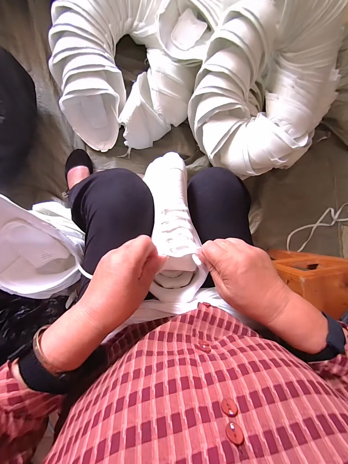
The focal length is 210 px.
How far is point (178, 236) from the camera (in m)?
0.32
